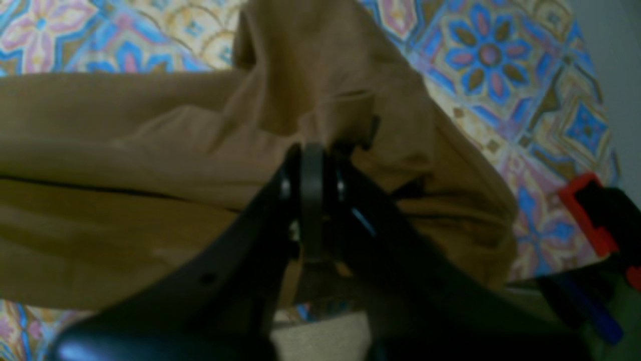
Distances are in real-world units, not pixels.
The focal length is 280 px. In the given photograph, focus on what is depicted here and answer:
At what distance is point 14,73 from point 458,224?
0.293 m

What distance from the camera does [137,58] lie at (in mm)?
180

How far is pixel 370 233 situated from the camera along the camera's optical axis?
0.078 meters

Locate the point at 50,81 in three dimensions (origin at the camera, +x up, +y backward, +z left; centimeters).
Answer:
(5.5, -15.0, 15.0)

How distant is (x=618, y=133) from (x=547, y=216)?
92 millimetres

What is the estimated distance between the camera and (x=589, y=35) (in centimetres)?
21.2

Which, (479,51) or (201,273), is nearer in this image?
(201,273)

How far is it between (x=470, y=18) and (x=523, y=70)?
5.5 cm

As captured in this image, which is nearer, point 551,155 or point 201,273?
point 201,273

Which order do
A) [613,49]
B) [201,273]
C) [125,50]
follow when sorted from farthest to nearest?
1. [613,49]
2. [125,50]
3. [201,273]

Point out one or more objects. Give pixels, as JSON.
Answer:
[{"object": "fabric", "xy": [125, 175]}]

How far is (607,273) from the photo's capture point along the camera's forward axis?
0.188 metres

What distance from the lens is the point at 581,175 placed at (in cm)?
19.4

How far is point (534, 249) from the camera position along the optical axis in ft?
0.617

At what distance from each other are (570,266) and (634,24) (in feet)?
0.687

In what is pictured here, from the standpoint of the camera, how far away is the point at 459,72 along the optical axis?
7.84 inches

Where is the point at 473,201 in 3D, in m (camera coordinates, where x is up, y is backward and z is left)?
(-0.012, -0.161, -0.090)

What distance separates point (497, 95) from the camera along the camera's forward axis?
0.654 feet
